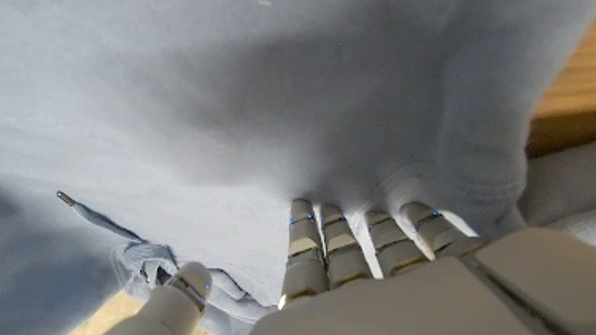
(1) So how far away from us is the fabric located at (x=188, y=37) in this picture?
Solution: ~3.7 inches
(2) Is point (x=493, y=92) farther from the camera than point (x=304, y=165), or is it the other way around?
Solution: Point (x=304, y=165)
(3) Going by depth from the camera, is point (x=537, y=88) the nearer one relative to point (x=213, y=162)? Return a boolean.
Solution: True
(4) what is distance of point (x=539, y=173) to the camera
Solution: ~4.0 inches
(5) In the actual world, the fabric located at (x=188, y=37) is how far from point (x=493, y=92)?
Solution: ~3.0 inches
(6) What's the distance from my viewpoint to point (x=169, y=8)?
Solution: ~3.5 inches
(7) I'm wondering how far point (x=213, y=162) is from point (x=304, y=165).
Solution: ~1.4 inches
